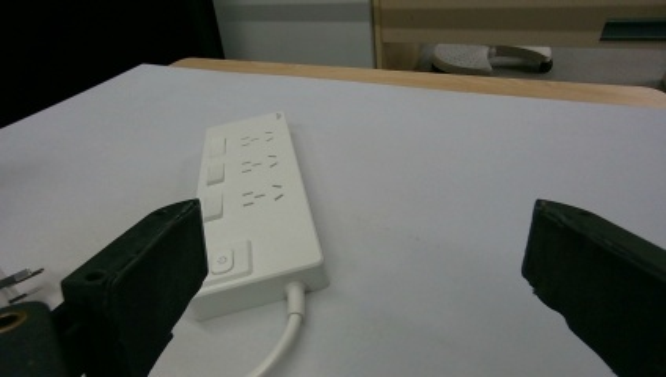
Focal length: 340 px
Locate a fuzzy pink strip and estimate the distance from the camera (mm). fuzzy pink strip not found
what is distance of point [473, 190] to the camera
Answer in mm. 268 millimeters
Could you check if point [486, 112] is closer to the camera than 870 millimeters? yes
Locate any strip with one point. [259, 206]
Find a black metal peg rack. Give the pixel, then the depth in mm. not visible
